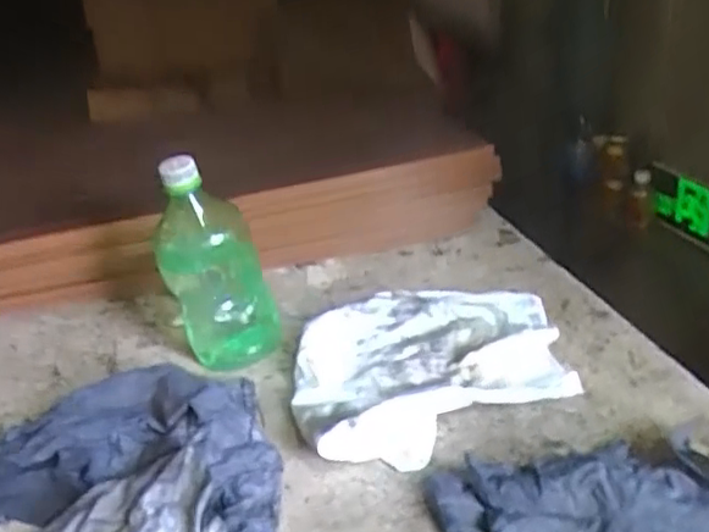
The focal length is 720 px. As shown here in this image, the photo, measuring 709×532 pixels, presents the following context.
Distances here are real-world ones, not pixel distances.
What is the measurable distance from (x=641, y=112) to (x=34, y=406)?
3.954 ft

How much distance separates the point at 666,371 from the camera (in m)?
0.623

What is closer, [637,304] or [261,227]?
[261,227]

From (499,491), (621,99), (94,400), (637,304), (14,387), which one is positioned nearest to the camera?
(499,491)

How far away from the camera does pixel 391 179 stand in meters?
0.820

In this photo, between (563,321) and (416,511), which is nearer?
(416,511)

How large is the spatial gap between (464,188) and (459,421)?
0.337m

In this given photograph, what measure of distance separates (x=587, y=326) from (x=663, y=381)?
0.308 feet

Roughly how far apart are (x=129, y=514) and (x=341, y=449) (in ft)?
0.516

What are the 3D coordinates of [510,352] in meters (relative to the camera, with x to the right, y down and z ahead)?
(0.135, 0.075, 0.633)

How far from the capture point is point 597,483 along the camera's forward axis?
0.485 m

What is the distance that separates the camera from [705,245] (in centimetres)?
147.1

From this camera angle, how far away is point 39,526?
0.510 m

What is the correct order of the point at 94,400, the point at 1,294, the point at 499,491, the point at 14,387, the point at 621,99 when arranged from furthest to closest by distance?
1. the point at 621,99
2. the point at 1,294
3. the point at 14,387
4. the point at 94,400
5. the point at 499,491

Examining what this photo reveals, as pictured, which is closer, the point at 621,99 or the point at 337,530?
the point at 337,530

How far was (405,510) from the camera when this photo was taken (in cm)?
51.1

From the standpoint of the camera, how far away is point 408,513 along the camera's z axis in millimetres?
510

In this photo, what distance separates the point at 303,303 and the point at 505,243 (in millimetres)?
245

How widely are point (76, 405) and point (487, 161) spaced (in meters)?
0.507

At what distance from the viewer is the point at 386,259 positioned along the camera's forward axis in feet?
2.720

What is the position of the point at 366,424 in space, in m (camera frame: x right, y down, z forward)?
(0.009, 0.119, 0.545)

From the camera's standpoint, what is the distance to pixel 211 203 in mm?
650

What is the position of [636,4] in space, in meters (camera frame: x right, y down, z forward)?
(0.477, -0.444, 1.252)
